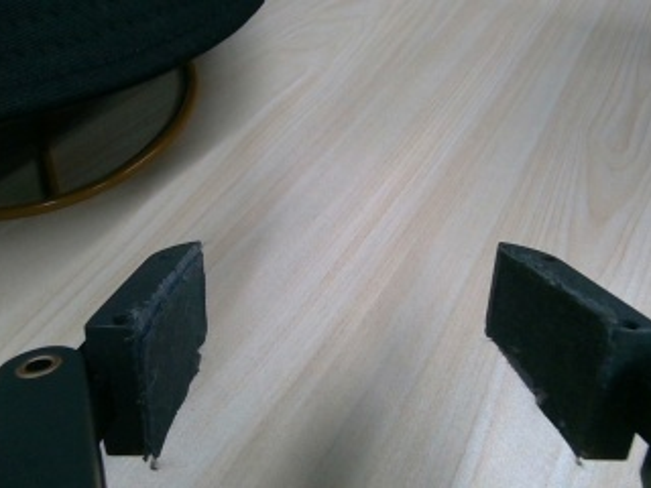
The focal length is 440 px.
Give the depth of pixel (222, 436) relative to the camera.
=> 134mm.
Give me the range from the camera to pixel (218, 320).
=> 156mm.
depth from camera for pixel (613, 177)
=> 213mm.
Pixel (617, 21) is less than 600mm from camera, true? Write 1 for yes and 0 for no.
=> 1
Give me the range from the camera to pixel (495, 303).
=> 99mm.
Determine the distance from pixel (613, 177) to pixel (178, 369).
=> 217mm.
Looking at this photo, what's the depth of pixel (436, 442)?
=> 138mm.
